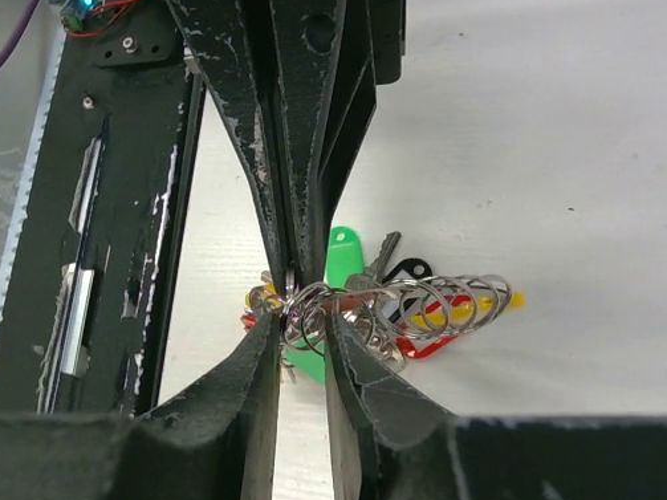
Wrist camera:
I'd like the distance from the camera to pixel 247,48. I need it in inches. About 5.1 inches
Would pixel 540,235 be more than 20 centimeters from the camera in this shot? Yes
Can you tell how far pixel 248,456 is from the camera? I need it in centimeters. About 6.8 centimeters
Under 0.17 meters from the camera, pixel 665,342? No
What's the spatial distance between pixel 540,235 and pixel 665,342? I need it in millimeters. About 79 millimeters
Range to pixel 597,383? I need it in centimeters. About 26.2 centimeters
